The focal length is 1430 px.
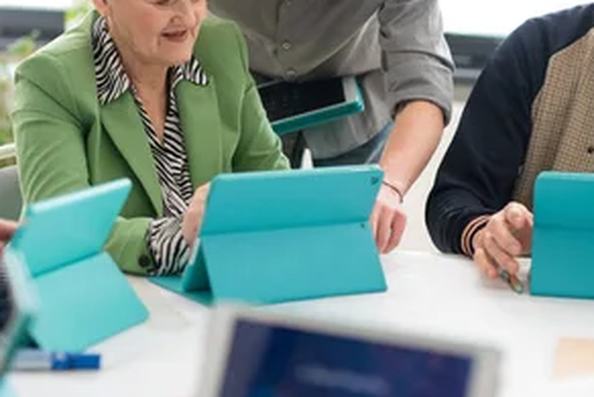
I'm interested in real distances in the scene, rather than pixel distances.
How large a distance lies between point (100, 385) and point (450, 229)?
1.00 meters

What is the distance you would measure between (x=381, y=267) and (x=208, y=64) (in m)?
0.56

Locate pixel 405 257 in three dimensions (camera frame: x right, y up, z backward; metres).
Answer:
(0.19, -0.10, -2.50)

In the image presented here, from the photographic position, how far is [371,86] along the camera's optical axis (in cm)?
313

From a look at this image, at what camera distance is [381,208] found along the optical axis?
2.35 m

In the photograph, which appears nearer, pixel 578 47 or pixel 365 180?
pixel 365 180

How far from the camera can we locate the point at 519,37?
2784mm

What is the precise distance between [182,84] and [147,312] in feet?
2.00

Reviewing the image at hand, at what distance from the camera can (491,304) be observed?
2.21 metres

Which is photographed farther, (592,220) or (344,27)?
(344,27)

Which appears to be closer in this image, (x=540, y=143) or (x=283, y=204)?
(x=283, y=204)

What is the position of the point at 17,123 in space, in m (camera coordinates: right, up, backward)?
(-0.48, 0.13, -2.41)

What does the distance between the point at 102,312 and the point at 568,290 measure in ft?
2.52

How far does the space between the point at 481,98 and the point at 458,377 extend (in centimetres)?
162

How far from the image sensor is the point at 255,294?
2.11 metres

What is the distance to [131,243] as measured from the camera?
2.28 m

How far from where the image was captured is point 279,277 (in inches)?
84.6

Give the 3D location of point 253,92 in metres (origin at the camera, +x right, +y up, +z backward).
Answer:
(-0.08, 0.20, -2.65)

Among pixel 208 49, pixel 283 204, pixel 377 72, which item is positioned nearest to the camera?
pixel 283 204

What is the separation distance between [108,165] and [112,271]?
46cm

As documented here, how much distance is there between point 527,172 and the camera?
2776 millimetres

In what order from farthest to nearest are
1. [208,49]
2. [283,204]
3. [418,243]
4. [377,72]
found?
[418,243]
[377,72]
[208,49]
[283,204]

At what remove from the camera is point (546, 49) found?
2774 mm
